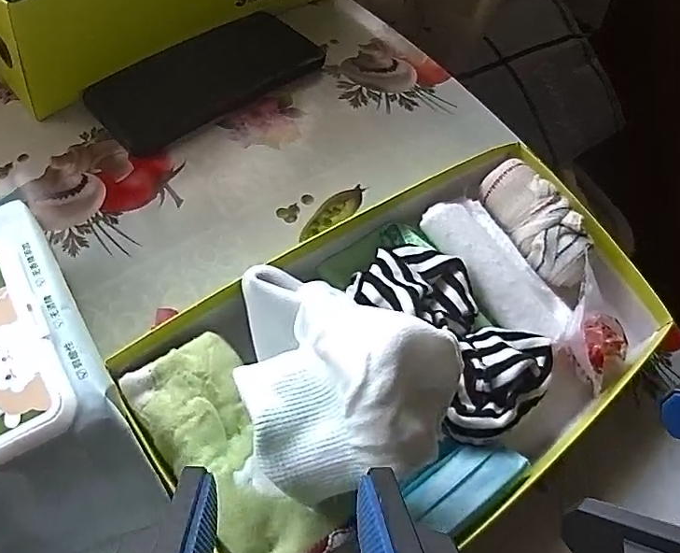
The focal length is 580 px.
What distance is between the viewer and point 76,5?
29.2 cm

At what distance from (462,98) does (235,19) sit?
18.0cm

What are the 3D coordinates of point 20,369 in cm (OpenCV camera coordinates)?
(-11.9, 3.3, 18.9)

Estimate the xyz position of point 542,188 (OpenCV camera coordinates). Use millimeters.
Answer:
(118, -53, 318)

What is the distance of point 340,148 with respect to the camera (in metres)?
0.365

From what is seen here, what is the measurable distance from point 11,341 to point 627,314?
13.38 inches

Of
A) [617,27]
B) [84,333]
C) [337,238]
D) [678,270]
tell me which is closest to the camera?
[84,333]

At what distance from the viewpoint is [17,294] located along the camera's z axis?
20.5cm

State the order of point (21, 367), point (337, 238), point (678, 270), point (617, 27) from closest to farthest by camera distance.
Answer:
point (21, 367) < point (337, 238) < point (617, 27) < point (678, 270)

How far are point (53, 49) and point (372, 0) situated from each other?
28.9 centimetres

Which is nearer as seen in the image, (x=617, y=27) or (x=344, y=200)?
(x=344, y=200)

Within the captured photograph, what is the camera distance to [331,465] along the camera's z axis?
0.200m

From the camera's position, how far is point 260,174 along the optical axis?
342 millimetres

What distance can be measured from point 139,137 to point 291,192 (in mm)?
100

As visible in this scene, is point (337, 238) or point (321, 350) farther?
point (337, 238)

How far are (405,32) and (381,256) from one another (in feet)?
1.118

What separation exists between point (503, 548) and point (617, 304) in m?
0.172

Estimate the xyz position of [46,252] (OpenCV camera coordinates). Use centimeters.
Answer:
(-12.7, -1.3, 22.8)

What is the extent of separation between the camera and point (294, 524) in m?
0.208

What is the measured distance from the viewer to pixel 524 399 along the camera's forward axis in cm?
25.9

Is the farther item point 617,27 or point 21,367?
point 617,27

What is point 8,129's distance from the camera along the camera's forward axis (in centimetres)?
33.0

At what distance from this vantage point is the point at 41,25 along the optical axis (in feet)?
0.934
